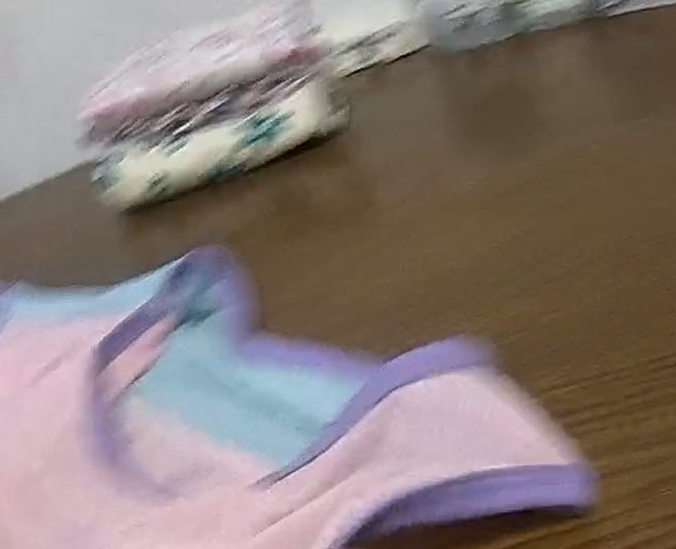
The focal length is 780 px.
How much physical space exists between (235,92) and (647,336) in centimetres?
34.1

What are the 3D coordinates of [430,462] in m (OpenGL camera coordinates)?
(0.023, -0.046, -0.188)

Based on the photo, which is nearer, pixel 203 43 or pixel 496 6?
pixel 203 43

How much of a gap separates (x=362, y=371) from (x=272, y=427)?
0.04 m

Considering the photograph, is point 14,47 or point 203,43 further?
point 14,47

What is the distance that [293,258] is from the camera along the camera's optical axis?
38.8 cm

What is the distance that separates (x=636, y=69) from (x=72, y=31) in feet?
1.67

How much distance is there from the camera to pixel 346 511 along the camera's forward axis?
17.6 centimetres

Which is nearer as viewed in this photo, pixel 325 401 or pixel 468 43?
pixel 325 401

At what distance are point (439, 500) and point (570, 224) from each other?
0.19m

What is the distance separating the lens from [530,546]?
189 mm

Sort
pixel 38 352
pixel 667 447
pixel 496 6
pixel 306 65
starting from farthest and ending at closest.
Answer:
pixel 496 6, pixel 306 65, pixel 38 352, pixel 667 447

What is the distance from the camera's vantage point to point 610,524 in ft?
0.62

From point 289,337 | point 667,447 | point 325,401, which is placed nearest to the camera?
point 667,447

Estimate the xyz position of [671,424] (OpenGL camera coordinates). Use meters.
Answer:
(0.099, -0.041, -0.213)

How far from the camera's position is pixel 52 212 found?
2.077 feet

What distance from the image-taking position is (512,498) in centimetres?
18.9

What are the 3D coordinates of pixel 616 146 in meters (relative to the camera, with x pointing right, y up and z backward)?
(0.145, 0.071, -0.390)

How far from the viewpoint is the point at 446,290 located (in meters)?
0.32

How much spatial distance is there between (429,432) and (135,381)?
0.547 feet

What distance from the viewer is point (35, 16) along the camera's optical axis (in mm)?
697

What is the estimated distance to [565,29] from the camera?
61.9cm

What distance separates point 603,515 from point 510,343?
8.8 cm
